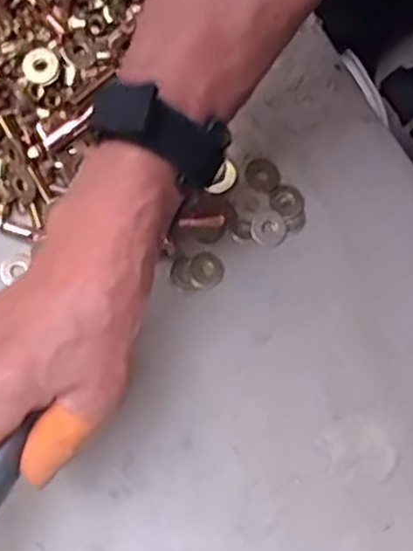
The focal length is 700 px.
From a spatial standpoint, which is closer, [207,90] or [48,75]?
[207,90]

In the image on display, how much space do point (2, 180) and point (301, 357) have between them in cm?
20.6

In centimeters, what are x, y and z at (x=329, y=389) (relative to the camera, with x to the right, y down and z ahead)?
(7.1, 6.7, 41.1)

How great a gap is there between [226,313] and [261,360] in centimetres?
3.4

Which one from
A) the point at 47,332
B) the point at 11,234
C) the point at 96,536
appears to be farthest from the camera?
the point at 11,234

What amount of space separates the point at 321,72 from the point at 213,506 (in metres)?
0.28

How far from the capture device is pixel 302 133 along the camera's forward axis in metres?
0.46

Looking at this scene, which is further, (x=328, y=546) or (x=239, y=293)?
(x=239, y=293)

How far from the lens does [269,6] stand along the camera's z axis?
0.31 metres

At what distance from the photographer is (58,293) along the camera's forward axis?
0.30 meters

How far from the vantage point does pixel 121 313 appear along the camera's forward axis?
0.993 ft

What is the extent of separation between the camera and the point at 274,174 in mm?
448

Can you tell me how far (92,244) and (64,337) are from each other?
0.04 meters

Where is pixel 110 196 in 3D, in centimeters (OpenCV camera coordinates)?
(-4.2, -3.4, 30.7)

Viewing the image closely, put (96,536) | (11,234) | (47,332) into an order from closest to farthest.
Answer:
1. (47,332)
2. (96,536)
3. (11,234)

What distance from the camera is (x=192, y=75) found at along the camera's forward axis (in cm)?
30.9

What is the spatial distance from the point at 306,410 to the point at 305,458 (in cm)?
2.8

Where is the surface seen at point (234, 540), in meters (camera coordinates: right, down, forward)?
(0.016, 0.145, 0.374)

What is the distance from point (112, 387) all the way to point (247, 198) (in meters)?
0.18

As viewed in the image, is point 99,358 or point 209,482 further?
point 209,482

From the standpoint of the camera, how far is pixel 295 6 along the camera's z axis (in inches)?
12.43

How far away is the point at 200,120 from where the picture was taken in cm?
31.6

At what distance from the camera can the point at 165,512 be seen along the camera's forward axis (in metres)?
0.38
